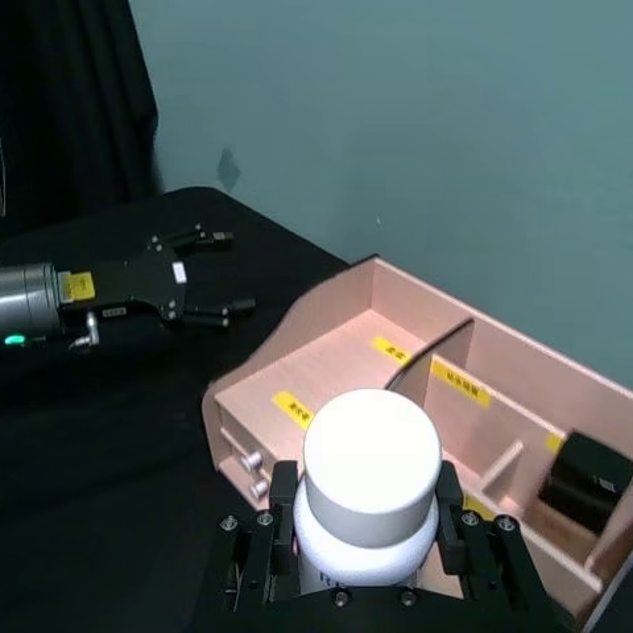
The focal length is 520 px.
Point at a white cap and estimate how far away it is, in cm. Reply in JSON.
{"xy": [368, 455], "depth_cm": 12.6}
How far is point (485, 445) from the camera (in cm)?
36.6
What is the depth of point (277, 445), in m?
0.357
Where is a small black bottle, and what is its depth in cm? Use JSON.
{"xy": [587, 482], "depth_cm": 26.9}
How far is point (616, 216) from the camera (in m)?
0.435
